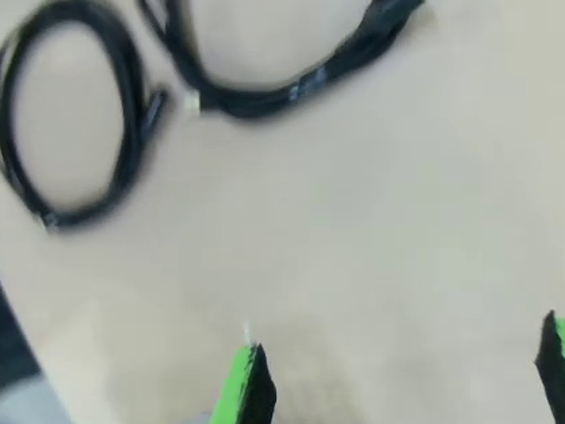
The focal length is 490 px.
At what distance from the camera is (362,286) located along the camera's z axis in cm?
30.5

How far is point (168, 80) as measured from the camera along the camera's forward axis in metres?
0.32

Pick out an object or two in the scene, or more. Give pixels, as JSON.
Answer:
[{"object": "smaller cable", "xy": [130, 104]}]

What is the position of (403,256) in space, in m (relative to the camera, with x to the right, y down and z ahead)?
(0.073, 0.027, 0.291)

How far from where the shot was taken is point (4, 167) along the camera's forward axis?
37.0cm

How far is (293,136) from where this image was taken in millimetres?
296

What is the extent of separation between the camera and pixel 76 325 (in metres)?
0.40

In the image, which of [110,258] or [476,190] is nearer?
[476,190]

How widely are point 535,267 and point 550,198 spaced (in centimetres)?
4.3

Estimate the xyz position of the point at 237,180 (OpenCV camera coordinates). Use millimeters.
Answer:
(-29, -20, 316)

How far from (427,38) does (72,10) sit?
0.816 ft

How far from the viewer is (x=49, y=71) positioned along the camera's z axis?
0.35 meters

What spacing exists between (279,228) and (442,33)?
6.11 inches

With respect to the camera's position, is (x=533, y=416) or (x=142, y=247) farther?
(x=142, y=247)

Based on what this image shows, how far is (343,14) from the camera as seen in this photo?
0.882ft

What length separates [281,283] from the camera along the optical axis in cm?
32.3

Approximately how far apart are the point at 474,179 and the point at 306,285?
0.414 ft

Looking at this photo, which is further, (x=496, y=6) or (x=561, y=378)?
(x=496, y=6)
